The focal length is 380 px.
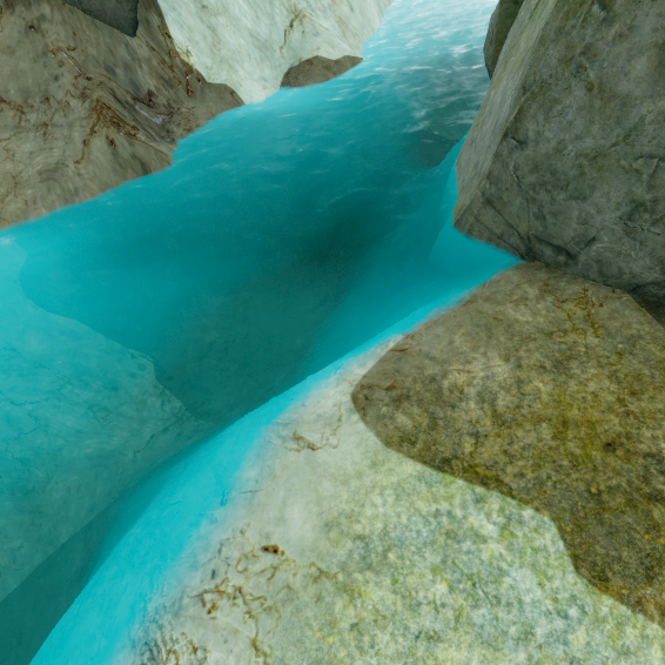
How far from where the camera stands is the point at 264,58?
17.4 metres

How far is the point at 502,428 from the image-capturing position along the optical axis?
5622 mm

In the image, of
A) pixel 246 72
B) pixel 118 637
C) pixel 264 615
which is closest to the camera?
pixel 264 615

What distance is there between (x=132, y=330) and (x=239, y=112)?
1037 cm

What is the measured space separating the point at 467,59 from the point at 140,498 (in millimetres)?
34617

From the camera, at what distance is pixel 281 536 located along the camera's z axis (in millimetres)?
5250

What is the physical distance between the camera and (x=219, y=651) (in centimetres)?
453

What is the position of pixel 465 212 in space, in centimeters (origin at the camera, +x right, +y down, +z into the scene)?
(318, -285, 883)

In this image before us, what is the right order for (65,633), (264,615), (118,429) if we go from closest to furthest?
(264,615) < (65,633) < (118,429)

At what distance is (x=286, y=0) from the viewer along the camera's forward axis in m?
17.5

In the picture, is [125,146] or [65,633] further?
[125,146]

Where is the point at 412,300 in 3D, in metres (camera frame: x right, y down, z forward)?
(2.33, -0.92, 10.70)

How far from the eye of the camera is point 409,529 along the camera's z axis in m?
4.94

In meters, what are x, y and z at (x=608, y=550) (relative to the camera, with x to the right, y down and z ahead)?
(3.40, 2.69, 4.45)

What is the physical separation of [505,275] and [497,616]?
6119mm

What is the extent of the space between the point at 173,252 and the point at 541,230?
40.8 ft

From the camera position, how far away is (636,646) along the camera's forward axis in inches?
153

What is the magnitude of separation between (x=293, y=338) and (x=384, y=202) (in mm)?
7159

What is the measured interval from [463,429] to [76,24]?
1760 centimetres

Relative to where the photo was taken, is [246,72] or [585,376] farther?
[246,72]

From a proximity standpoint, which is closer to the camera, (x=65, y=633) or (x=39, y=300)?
(x=65, y=633)

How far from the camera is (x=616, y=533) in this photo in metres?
4.55

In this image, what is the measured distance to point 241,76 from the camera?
16.5 m
